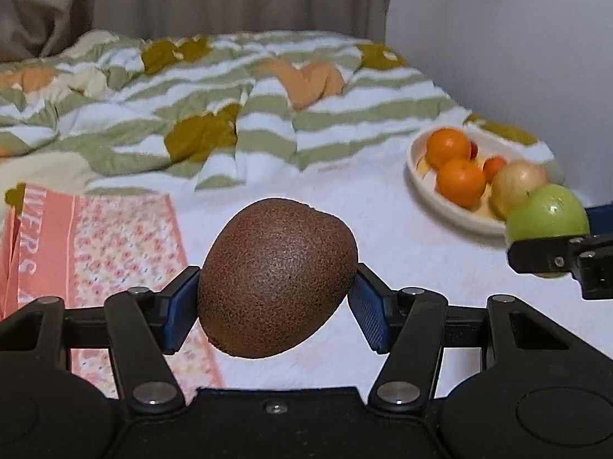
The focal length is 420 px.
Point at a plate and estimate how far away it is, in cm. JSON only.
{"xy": [478, 223], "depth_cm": 39.5}
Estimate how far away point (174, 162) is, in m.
0.799
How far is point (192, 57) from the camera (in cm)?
120.2
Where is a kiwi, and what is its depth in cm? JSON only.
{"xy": [278, 270], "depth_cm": 12.9}
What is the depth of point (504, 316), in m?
0.087
